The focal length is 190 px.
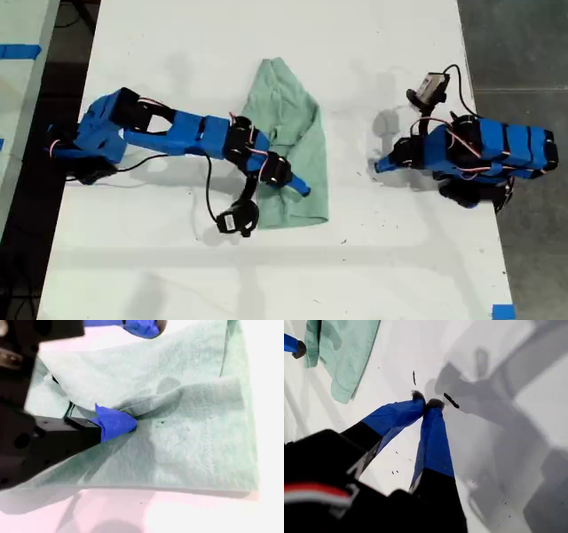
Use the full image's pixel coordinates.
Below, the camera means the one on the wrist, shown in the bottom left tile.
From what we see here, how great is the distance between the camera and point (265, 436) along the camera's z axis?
123 mm

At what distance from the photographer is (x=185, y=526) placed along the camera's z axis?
119 millimetres

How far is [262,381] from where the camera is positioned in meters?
0.141

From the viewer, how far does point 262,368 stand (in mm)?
146

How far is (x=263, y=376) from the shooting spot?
0.143 metres

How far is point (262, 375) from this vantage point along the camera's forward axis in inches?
5.66

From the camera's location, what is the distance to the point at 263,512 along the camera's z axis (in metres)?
0.106

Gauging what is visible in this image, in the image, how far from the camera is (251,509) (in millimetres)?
109
